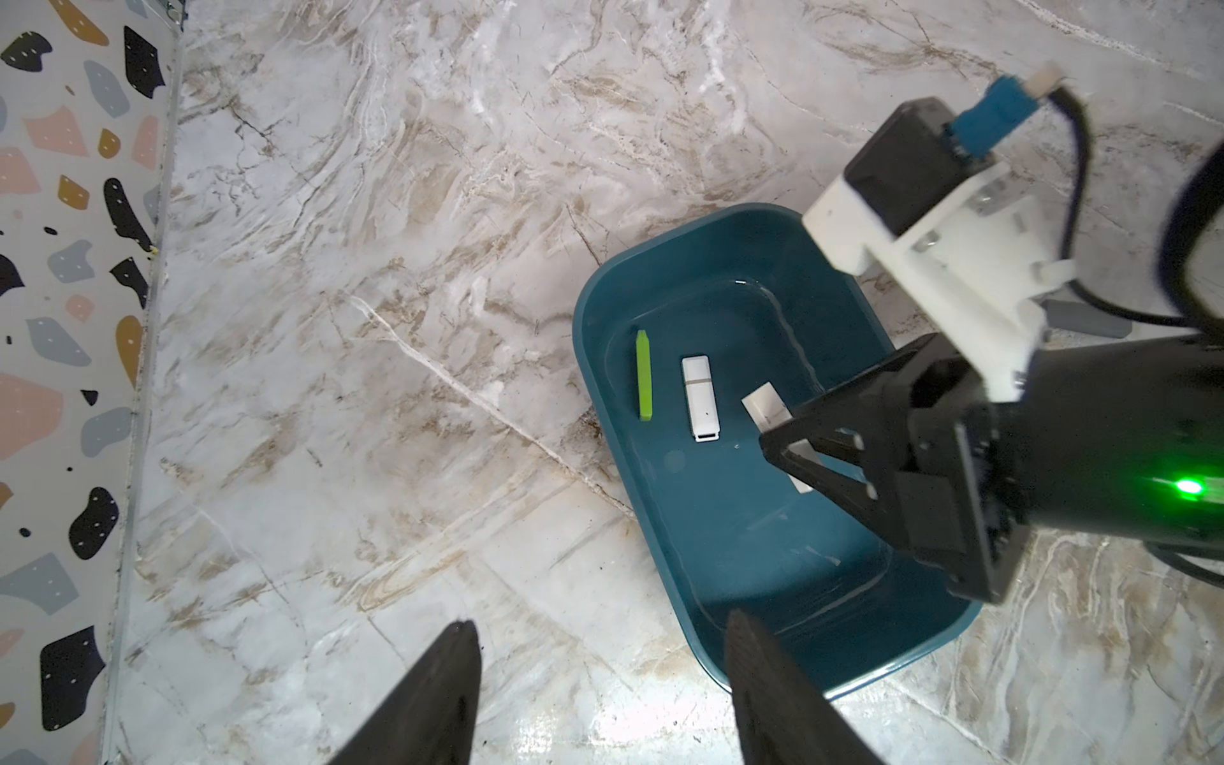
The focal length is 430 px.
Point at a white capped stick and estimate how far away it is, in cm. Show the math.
Position in the image: (700, 397)
Edges: (694, 357), (707, 441)
Apparent span = √((707 − 694)² + (441 − 357)²) = 85 px
Physical span ≈ 5.5 cm
Distance from the camera = focal length × physical span / apparent span = 430 × 5.5 / 85 = 27.8 cm
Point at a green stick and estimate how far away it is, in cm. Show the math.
Position in the image: (643, 374)
Edges: (641, 329), (647, 421)
Apparent span = √((647 − 641)² + (421 − 329)²) = 92 px
Physical span ≈ 5.9 cm
Distance from the camera = focal length × physical span / apparent span = 430 × 5.9 / 92 = 27.6 cm
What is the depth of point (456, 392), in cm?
30.6
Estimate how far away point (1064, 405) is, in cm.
12.8
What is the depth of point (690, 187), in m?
0.34
